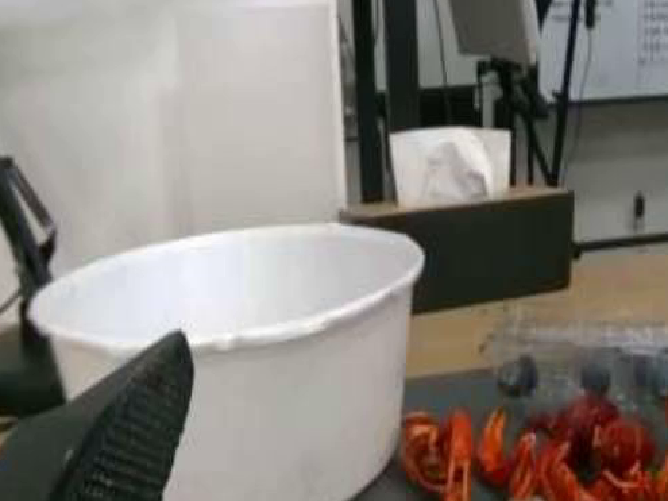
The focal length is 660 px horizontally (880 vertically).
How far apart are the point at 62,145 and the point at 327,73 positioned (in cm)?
27.8

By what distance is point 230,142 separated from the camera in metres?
0.670

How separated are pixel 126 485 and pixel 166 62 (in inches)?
25.21

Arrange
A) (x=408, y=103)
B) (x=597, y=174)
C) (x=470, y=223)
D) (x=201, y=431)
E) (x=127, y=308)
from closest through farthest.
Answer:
1. (x=201, y=431)
2. (x=127, y=308)
3. (x=470, y=223)
4. (x=408, y=103)
5. (x=597, y=174)

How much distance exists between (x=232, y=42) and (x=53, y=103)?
19.6 centimetres

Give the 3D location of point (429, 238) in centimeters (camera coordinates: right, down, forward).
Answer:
(9.2, -0.9, 62.5)

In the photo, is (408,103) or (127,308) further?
(408,103)

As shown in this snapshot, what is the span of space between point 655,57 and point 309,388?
258.3cm

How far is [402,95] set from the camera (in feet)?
2.791

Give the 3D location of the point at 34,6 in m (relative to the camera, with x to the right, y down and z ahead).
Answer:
(-0.292, -0.180, 0.684)

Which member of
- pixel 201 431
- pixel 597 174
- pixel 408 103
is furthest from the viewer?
pixel 597 174

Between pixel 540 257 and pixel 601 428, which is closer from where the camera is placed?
pixel 601 428

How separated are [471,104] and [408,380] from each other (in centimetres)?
209.2

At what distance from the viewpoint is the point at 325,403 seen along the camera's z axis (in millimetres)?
331

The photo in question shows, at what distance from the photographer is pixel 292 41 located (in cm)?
65.1

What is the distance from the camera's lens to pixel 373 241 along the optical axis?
0.466 meters

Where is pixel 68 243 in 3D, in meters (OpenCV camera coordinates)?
(-0.276, -0.005, 0.722)

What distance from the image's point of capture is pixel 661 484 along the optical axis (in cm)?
30.5

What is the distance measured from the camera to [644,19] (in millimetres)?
2456

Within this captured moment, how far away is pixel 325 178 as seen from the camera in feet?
2.247

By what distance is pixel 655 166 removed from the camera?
2.734m

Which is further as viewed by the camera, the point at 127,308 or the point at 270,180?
the point at 270,180
